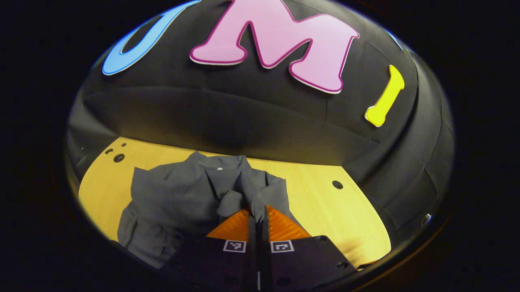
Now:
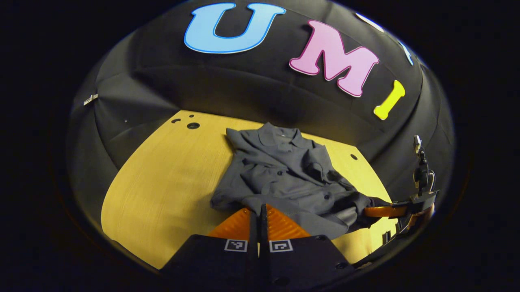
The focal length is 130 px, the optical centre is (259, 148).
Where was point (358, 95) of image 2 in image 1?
[336, 89]
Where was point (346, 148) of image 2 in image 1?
[327, 173]
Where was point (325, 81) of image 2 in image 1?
[264, 70]
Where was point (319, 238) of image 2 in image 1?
on the gripper
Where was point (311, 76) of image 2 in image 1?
[233, 66]
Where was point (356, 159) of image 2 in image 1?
[340, 187]
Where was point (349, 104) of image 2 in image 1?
[322, 109]
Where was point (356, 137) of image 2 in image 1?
[340, 155]
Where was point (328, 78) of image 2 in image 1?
[268, 63]
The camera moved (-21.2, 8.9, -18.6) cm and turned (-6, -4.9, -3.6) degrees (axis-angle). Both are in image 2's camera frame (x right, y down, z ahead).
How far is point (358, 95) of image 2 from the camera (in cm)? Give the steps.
Match in image 1: (336, 89)
Lens distortion: too large to triangulate
Depth ≈ 40.3 cm
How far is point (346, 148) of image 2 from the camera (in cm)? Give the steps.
Match in image 1: (327, 173)
Lens distortion: too large to triangulate
Depth ≈ 67.3 cm
